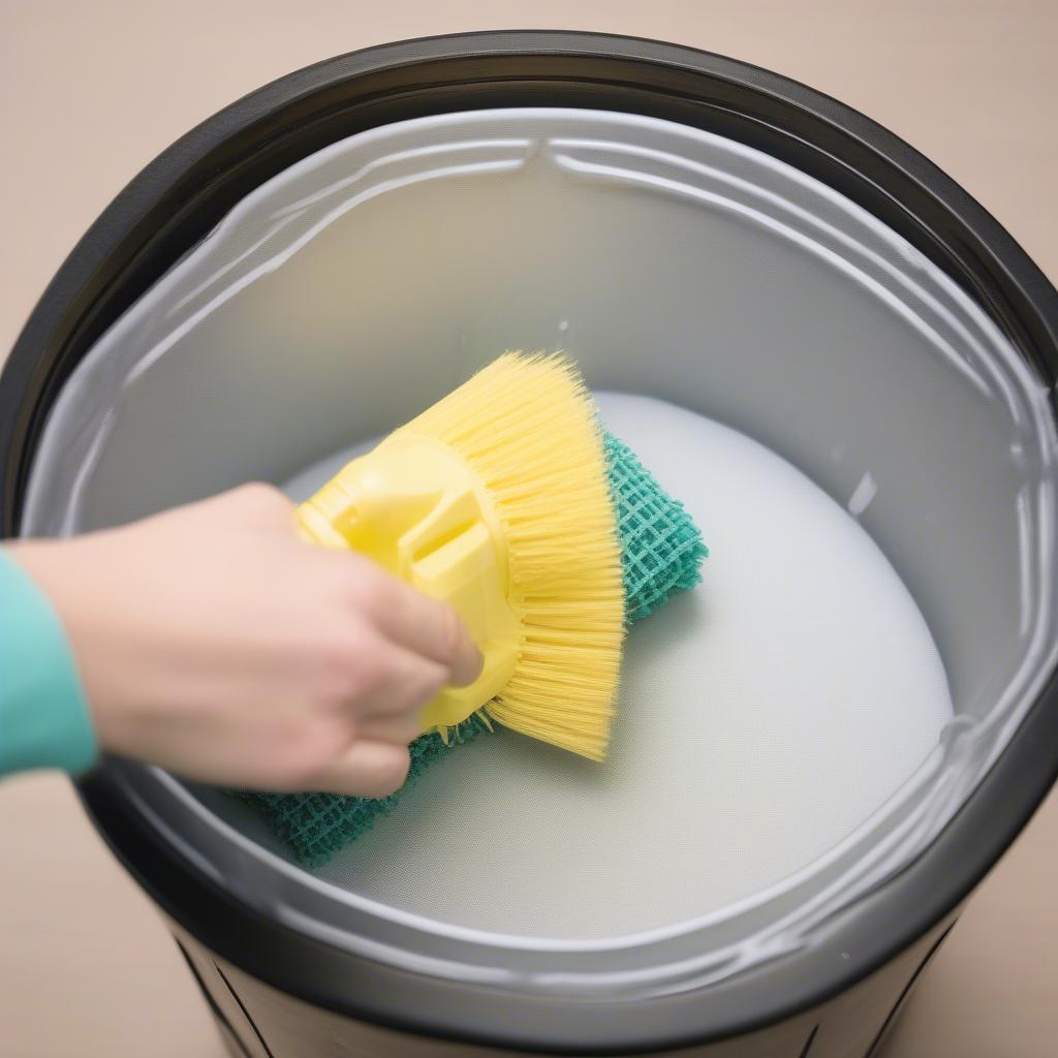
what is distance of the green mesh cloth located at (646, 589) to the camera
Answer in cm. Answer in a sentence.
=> Looking through the camera, the green mesh cloth located at (646, 589) is about 68 centimeters away.
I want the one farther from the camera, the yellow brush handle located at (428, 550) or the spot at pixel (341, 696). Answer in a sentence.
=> Comparing the yellow brush handle located at (428, 550) with the spot at pixel (341, 696), the object at greater depth is the yellow brush handle located at (428, 550).
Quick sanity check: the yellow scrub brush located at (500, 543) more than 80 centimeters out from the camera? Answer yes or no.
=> No.
